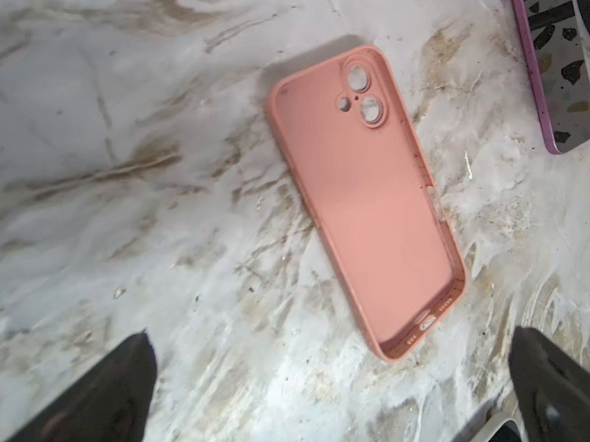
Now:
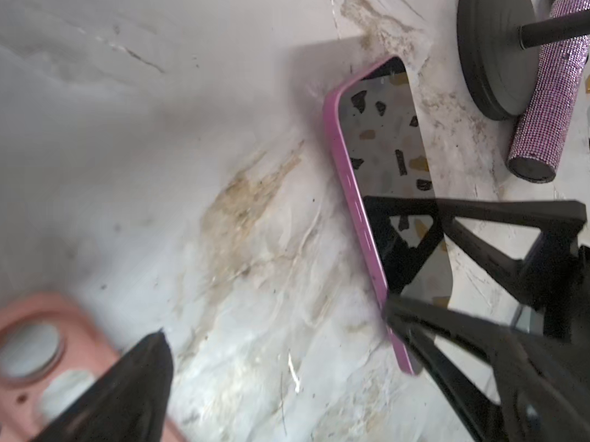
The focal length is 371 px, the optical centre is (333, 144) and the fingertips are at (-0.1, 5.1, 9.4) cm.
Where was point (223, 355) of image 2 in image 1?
[432, 130]
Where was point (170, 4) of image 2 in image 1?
out of view
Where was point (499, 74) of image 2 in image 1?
out of view
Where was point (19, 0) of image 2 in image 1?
out of view
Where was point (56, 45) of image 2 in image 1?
out of view
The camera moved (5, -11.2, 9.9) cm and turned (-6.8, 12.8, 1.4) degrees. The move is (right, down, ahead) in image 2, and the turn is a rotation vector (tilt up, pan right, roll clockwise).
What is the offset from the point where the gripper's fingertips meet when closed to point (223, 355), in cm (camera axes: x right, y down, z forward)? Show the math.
In image 1: (432, 130)
Lens distortion: small
Corrected for the turn = (432, 130) rotated by (6.8, -12.8, -1.4) degrees = (347, 85)
Parallax in y = 85 − 355 = -270 px
Pixels from centre = 85 − 144 = -59 px
Depth = (focal length × move down − pixels from centre × move ahead) ÷ parallax = (371 × (-11.2) − (-59) × 9.9) ÷ (-270) = (-4155.2 − (-584.1)) ÷ (-270) = -3571.1 ÷ (-270) = 13.2 cm
Right of the camera ≈ -3.9 cm
Down from the camera ≈ 7.0 cm
Offset = (right, down, depth) − fingertips = (-3.9, 7.0, 13.2) − (-0.1, 5.1, 9.4) = (-3.8, 1.9, 3.8) cm
If I closed now, would that point be between the fingertips? no
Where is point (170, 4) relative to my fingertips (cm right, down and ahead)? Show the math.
In image 1: out of view, so can't triangulate
Depth ≈ 13.0 cm
Right of the camera ≈ -5.7 cm
Down from the camera ≈ -4.6 cm
Offset = (right, down, depth) − fingertips = (-5.7, -4.6, 13.0) − (-0.1, 5.1, 9.4) = (-5.6, -9.7, 3.6) cm
If I closed now, would that point be between the fingertips? no
